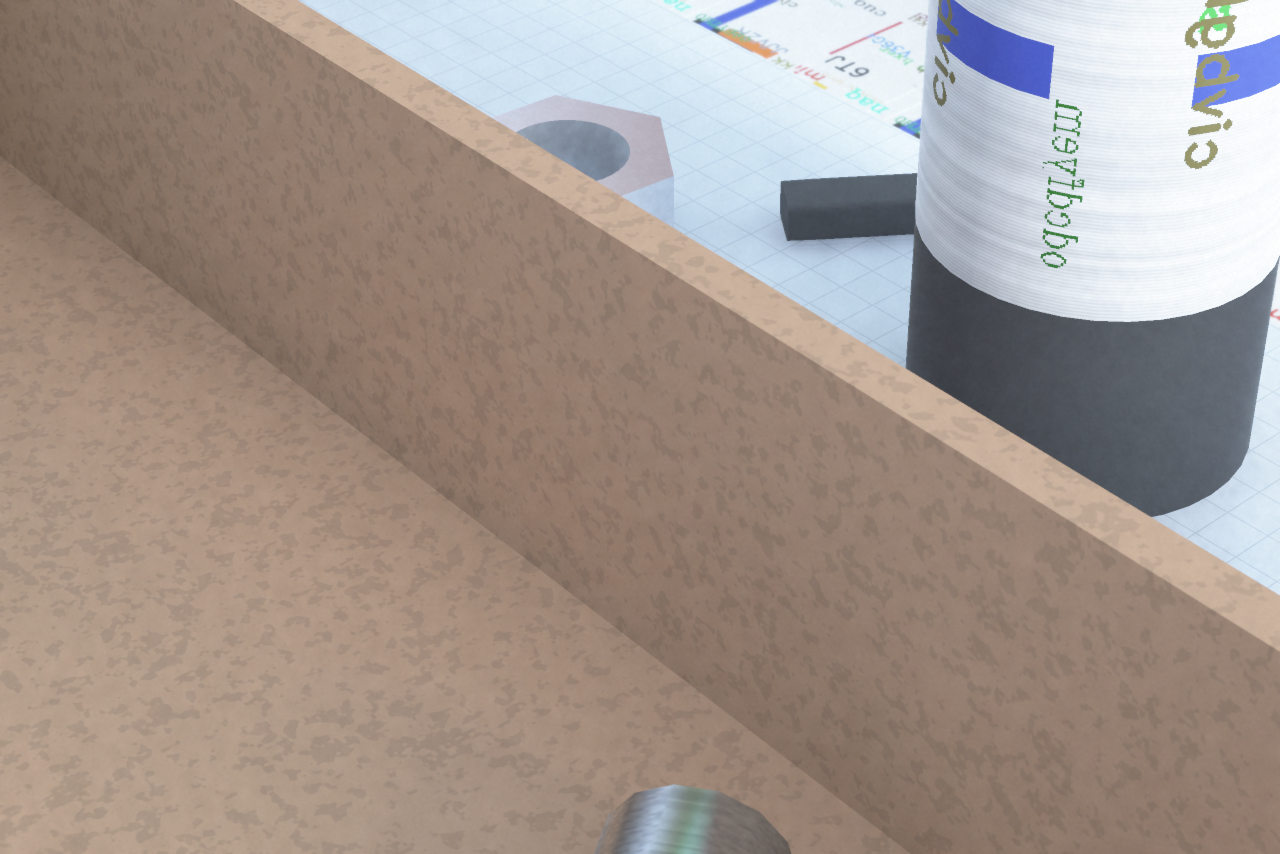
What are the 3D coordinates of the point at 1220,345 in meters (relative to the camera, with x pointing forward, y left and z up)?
(0.416, -0.093, 0.013)

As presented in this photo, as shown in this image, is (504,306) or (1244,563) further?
(1244,563)

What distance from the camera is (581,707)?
15.38 inches

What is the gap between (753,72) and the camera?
0.556m

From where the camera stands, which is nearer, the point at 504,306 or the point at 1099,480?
the point at 504,306

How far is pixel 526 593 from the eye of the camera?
412mm

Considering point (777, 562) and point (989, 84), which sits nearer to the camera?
point (777, 562)

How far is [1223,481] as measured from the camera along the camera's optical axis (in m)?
0.438

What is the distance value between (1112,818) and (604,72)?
27.0cm

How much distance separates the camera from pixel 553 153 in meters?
0.503

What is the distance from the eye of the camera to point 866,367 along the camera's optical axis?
336 mm

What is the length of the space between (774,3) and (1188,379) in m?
1.815

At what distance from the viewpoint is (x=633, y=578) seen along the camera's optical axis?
0.395m

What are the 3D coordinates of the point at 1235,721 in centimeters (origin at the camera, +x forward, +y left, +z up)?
(30.1, -6.9, -3.4)

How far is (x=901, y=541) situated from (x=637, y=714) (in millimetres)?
68

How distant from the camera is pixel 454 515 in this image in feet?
1.406

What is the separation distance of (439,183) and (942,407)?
0.100m
